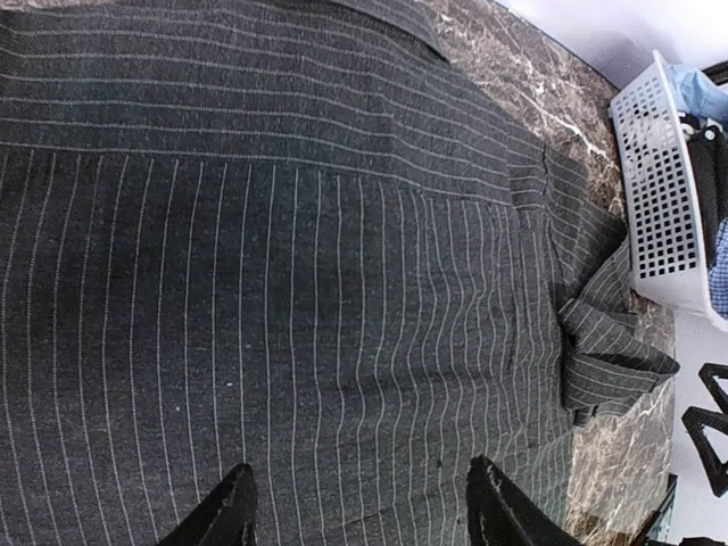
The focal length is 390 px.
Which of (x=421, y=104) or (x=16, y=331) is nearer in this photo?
(x=16, y=331)

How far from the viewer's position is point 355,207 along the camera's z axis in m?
0.196

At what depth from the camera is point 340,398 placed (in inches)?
7.26

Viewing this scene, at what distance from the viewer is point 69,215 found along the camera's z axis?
0.434 feet

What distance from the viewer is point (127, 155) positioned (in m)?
0.145

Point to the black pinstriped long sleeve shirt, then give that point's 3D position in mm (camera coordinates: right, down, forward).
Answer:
(284,250), at (-32, -11, 177)

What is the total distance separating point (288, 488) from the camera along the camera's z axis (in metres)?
0.078

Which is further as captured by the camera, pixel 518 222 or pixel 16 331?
pixel 518 222

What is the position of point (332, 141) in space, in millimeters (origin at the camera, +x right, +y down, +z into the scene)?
(-11, -68, 192)

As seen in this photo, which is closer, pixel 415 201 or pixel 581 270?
pixel 415 201

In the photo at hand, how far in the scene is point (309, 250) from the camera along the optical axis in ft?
0.601

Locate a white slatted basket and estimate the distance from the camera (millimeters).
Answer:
(654, 192), 359 millimeters

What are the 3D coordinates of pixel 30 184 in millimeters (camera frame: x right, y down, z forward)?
(-138, -38, 123)

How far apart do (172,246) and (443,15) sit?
0.285 meters

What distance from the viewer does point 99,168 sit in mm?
139

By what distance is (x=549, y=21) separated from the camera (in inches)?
15.27

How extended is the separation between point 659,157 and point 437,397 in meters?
0.397

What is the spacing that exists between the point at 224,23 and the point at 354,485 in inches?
9.72

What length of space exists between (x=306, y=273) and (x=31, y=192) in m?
0.133
